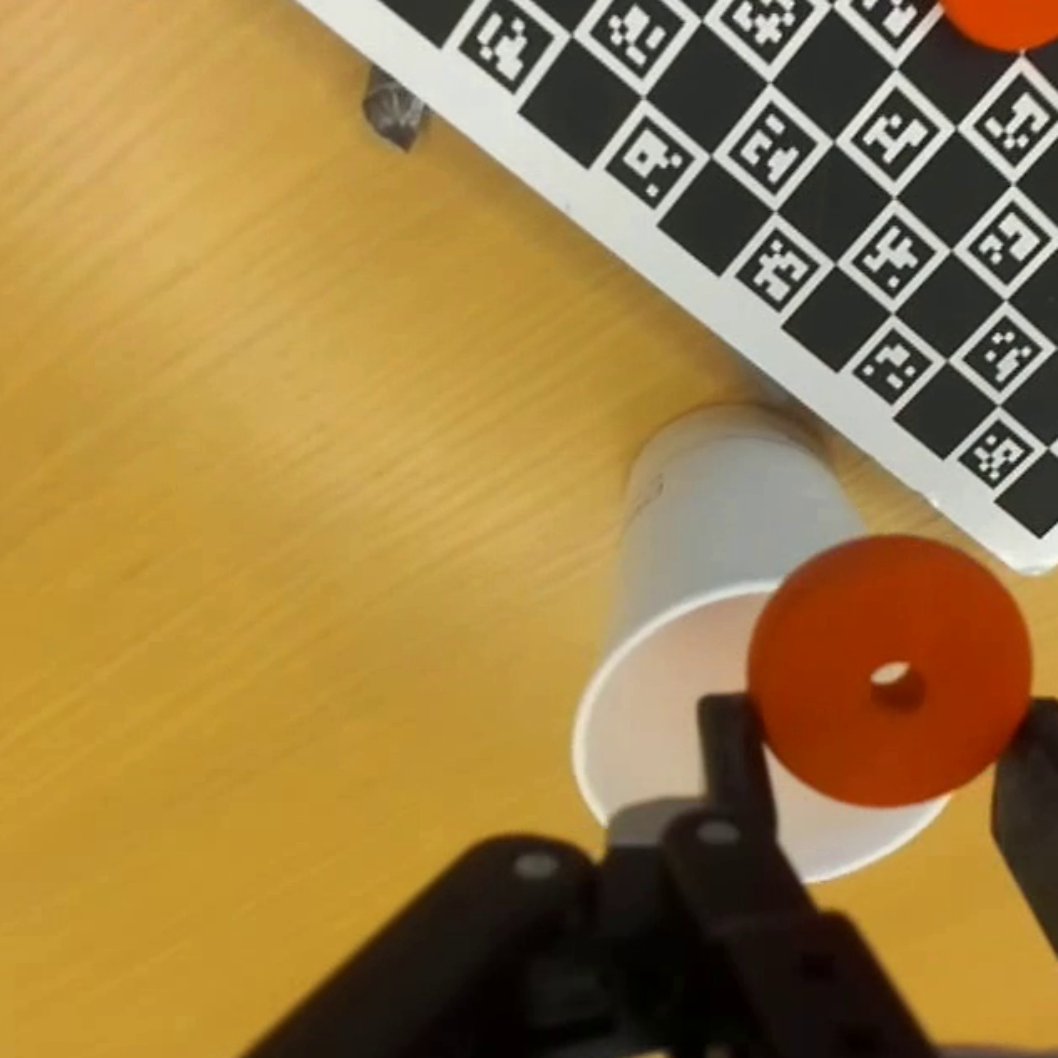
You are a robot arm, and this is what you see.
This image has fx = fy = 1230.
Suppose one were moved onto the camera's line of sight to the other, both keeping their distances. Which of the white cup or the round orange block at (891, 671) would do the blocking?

The round orange block.

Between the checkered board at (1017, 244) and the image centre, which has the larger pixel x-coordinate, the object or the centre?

The object.

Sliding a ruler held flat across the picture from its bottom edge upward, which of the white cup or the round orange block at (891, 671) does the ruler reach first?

The round orange block.

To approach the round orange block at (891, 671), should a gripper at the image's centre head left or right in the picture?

Right.

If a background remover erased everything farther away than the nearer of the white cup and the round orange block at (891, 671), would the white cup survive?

No.

